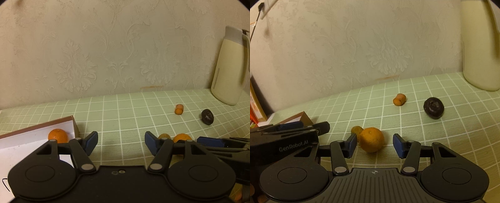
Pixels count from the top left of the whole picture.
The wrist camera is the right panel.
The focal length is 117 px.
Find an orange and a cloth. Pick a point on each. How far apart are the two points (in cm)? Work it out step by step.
Orange: at (372, 139), depth ≈ 16.4 cm
Cloth: at (453, 140), depth ≈ 14.6 cm
Difference in the image plane ≈ 12.5 cm
Depth difference = 16.4 − 14.6 = 1.8 cm
Distance = √(difference in the image plane² + depth difference²) = √(12.5² + 1.8²) = 12.6 cm
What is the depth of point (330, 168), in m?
0.17
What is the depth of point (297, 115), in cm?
28.1
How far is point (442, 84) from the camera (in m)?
0.26
